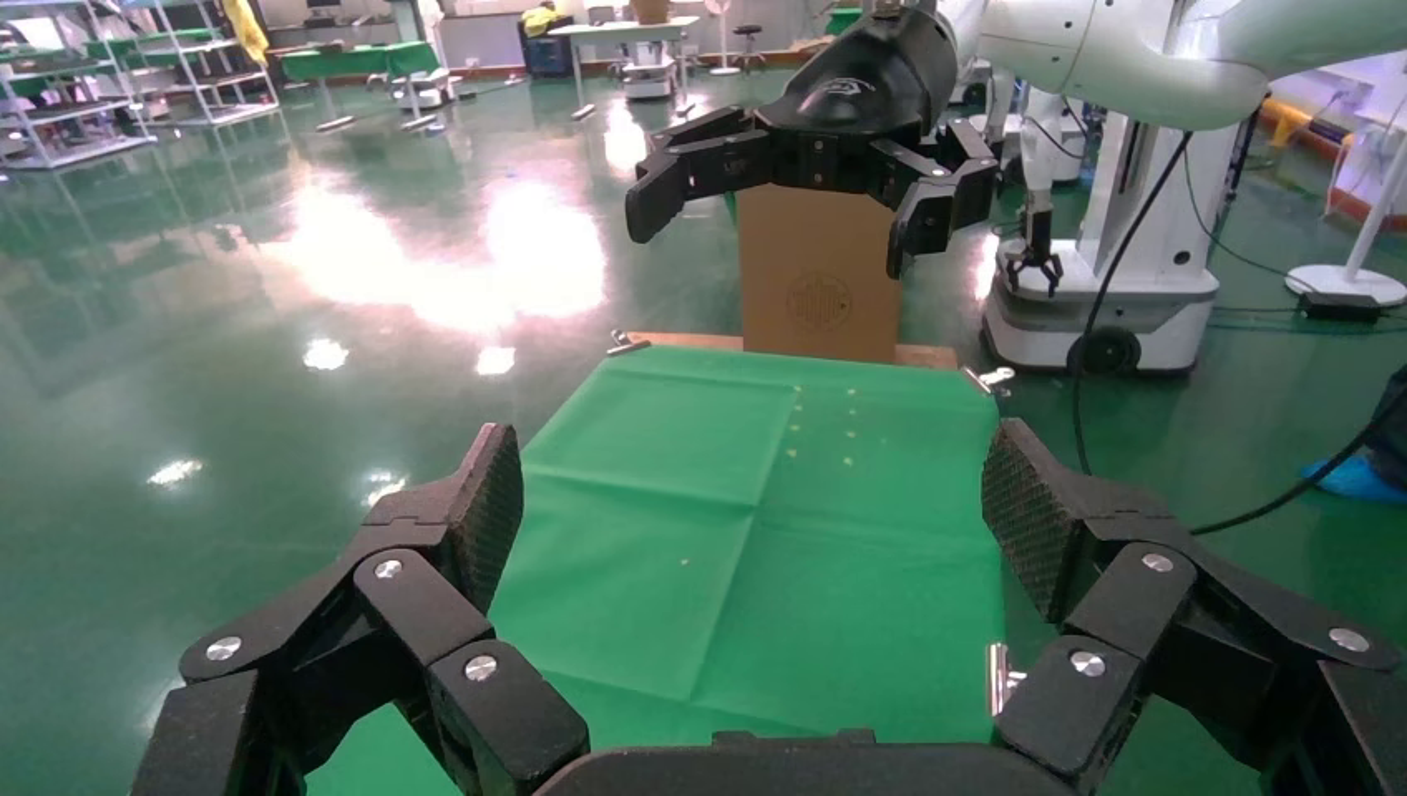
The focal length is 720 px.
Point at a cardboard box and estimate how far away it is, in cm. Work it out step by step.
Position in the image: (823, 297)
Endpoints: (741, 268), (888, 277)
Size in pixels = √((888 − 741)² + (277 − 268)²) = 147 px
True size ≈ 36.5 cm
Depth = focal length × true size ÷ size in pixels = 720 × 36.5 ÷ 147 = 178.8 cm
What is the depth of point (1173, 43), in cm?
53.5
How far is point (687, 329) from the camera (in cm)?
275.4
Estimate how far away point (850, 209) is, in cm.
169.8
